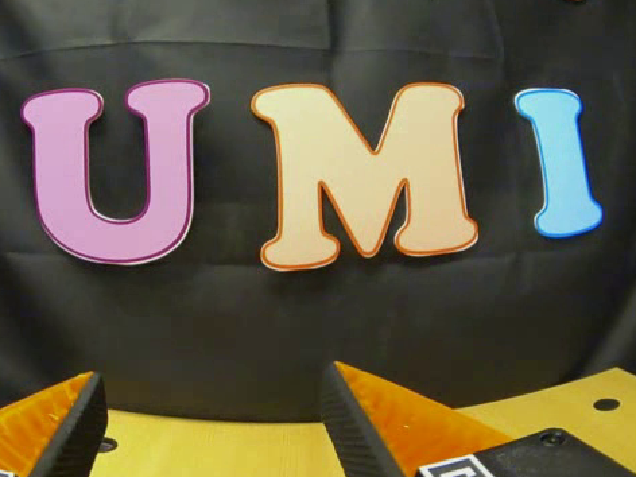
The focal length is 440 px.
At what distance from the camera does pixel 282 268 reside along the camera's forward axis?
665mm

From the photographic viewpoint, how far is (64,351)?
0.627 m

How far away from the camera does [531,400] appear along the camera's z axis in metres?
0.736

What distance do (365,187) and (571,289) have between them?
49.5 cm

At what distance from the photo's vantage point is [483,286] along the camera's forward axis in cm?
71.6

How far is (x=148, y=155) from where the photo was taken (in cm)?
60.0

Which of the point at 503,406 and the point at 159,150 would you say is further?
the point at 503,406

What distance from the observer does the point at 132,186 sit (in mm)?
612

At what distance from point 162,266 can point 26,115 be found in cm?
36.6

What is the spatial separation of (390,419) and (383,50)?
68.4 centimetres

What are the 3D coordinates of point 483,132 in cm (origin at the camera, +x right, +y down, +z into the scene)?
(29.6, -19.4, 69.5)

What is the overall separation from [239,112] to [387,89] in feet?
0.815

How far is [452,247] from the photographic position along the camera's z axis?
703 millimetres

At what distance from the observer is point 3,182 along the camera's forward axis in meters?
0.562

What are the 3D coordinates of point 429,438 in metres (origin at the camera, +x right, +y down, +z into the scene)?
(0.034, 0.063, 0.105)

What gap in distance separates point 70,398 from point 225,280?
1.789 feet

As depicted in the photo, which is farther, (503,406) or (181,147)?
(503,406)

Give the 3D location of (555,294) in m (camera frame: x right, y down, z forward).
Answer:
(0.469, 0.135, 0.745)

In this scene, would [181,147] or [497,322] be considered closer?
[181,147]

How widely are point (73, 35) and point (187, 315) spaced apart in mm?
576

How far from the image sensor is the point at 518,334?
0.742m
